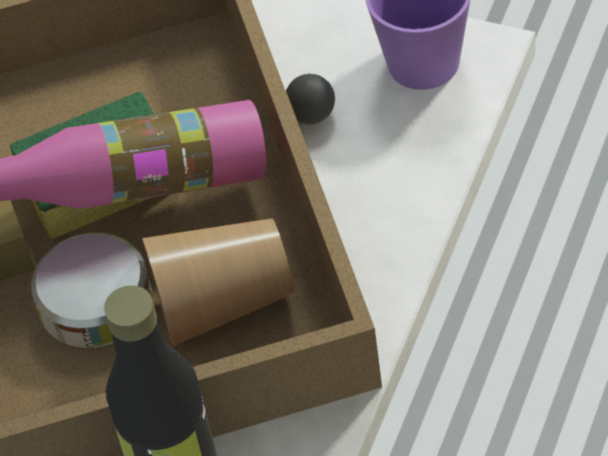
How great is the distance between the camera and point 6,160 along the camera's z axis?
154.8 cm

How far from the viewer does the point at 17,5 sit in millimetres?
1682

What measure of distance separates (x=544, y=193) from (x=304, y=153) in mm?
1259

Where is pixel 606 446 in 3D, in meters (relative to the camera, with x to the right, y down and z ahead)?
(0.360, 0.261, 2.548)

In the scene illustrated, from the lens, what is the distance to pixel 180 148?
1557 mm

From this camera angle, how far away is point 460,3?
1665 mm

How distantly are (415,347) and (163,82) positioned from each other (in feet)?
3.323

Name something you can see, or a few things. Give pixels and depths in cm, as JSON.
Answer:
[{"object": "ball", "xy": [311, 98], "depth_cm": 164.6}]

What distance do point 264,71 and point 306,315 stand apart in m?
0.191

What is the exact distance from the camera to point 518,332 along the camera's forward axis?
2657mm

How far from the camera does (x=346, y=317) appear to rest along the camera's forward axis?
151.9 centimetres

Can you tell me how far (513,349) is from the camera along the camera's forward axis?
264.3 cm

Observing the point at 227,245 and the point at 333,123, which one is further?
the point at 333,123

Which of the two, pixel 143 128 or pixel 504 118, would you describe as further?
pixel 504 118

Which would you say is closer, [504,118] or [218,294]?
[218,294]

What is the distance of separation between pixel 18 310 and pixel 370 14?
1.143 feet

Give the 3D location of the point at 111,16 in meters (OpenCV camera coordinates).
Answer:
(-0.155, -0.170, 1.721)

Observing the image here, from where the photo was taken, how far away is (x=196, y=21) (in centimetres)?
175.0
